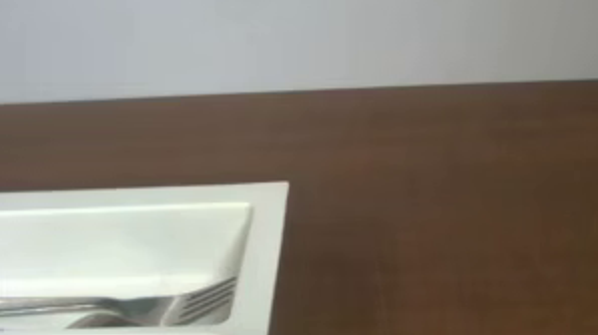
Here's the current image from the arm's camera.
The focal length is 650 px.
[INFO] nearer to lens (point [310, 25] / point [520, 323]): Point [520, 323]
[INFO] deeper object, point [47, 61] vs point [5, 175]: Point [47, 61]
[INFO] depth reading for point [446, 47]: 23.4 inches
[INFO] depth reading for point [346, 123]: 21.8 inches
[INFO] point [480, 153] z distance from camera: 19.4 inches
[INFO] Euclidean point [346, 123]–point [310, 25]: 4.1 inches
